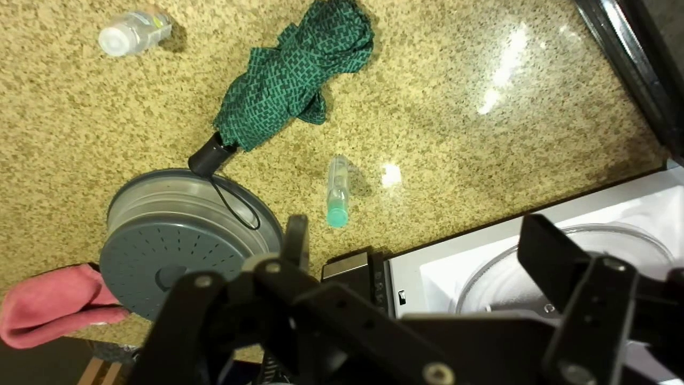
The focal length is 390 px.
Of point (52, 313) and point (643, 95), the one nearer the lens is point (643, 95).
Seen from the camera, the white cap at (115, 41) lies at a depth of 34.5 centimeters.
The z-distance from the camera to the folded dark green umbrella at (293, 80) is 39.8 centimeters.
